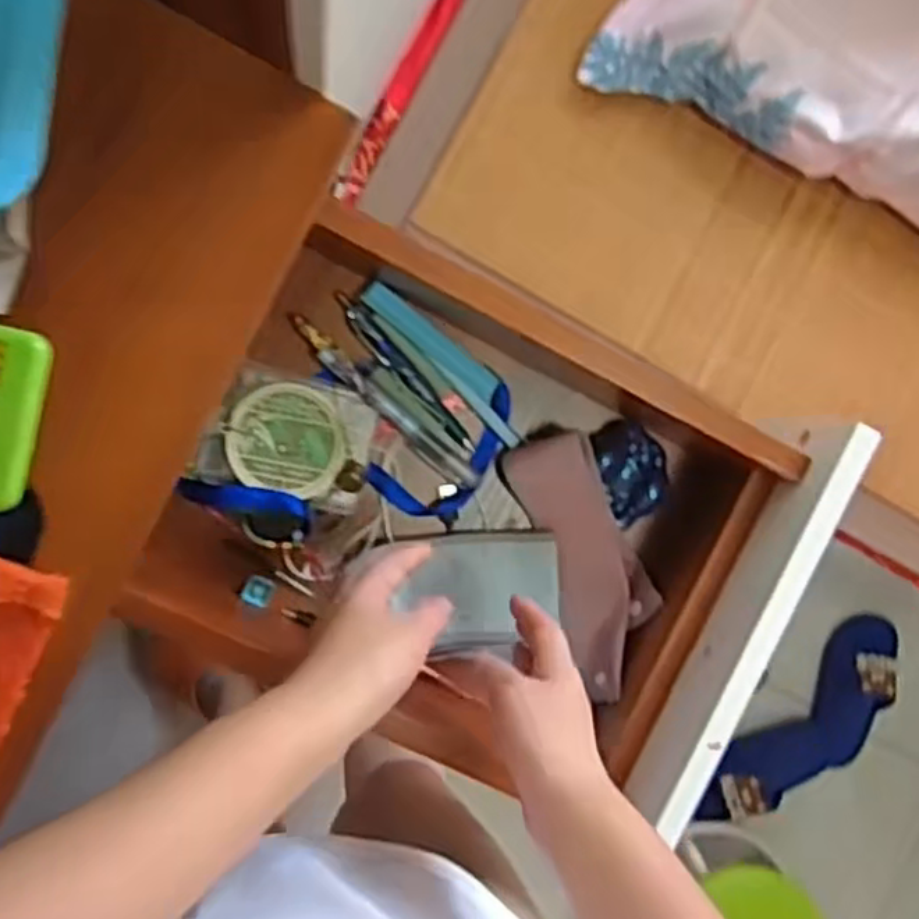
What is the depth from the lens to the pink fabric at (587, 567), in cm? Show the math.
Edges: (521, 445), (619, 698)
Physical size across the line of sight ≈ 19.5 cm
Size in pixels = √((619 − 521)² + (698 − 445)²) = 271 px
Focal length ≈ 950 px
Distance = focal length × physical size ÷ size in pixels = 950 × 19.5 ÷ 271 = 68.4 cm
